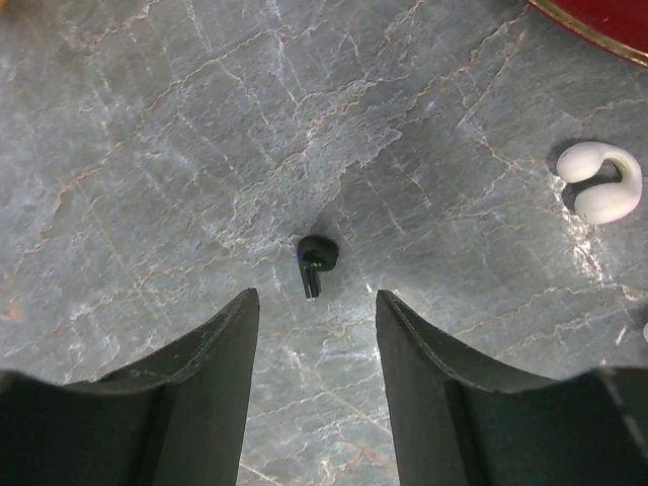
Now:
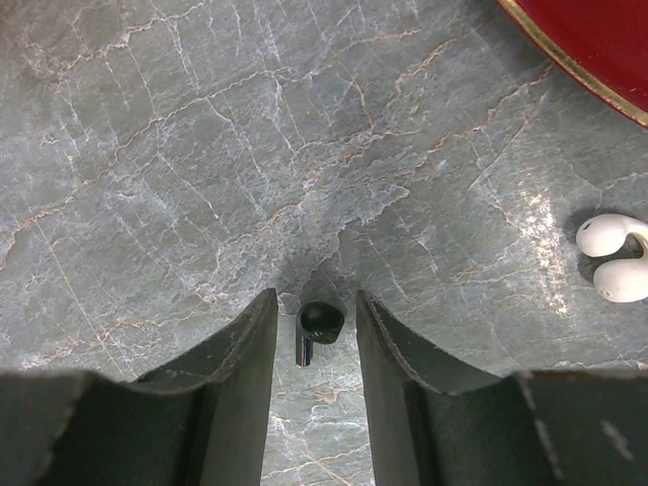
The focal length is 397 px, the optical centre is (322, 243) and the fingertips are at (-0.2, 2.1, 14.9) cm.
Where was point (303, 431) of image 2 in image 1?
[316, 364]
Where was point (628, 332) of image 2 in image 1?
[610, 256]
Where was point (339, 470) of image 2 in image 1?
[350, 399]
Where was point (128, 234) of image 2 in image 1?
[155, 189]
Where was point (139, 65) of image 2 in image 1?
[158, 33]
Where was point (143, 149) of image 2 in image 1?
[165, 110]
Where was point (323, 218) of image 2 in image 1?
[326, 163]
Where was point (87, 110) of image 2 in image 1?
[116, 78]
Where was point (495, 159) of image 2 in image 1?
[479, 97]
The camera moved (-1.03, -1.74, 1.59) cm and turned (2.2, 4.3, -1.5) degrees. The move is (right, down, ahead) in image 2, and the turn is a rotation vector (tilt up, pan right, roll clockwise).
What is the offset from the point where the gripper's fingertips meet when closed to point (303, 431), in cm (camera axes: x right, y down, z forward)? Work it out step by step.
Match in image 1: (316, 364)
Lens distortion: small
Corrected for the turn = (316, 364) rotated by (-2.2, -4.3, 1.5) degrees = (282, 381)
Parallax in y = 381 − 431 = -50 px
Pixels from centre = 381 − 243 = 138 px
Depth = (focal length × move down − pixels from centre × move ahead) / parallax = (397 × (-1.74) − 138 × 1.59) / (-50) = (-690.78 − 219.42) / (-50) = -910.2 / (-50) = 18.2 cm
Right of the camera = (x − centre x) × depth / focal length = (303 − 322) × 18.2 / 397 = -0.9 cm
Down from the camera = (y − centre y) × depth / focal length = (431 − 243) × 18.2 / 397 = 8.6 cm
From the fingertips = (right, down, depth) − fingertips = (-0.9, 8.6, 18.2) − (-0.2, 2.1, 14.9) = (-0.7, 6.5, 3.3) cm
If I closed now, would that point be between the fingertips? no
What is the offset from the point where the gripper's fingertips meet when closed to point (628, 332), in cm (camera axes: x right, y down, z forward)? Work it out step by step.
Match in image 1: (610, 256)
Lens distortion: small
Corrected for the turn = (610, 256) rotated by (-2.2, -4.3, 1.5) degrees = (567, 277)
Parallax in x = 567 − 628 = -61 px
Pixels from centre = 567 − 322 = 245 px
Depth = (focal length × move right − pixels from centre × move ahead) / parallax = (397 × (-1.03) − 245 × 1.59) / (-61) = (-408.91 − 389.55) / (-61) = -798.46 / (-61) = 13.1 cm
Right of the camera = (x − centre x) × depth / focal length = (628 − 322) × 13.1 / 397 = 10.1 cm
Down from the camera = (y − centre y) × depth / focal length = (332 − 243) × 13.1 / 397 = 2.9 cm
From the fingertips = (right, down, depth) − fingertips = (10.1, 2.9, 13.1) − (-0.2, 2.1, 14.9) = (10.3, 0.8, -1.8) cm
If I closed now, would that point be between the fingertips? no
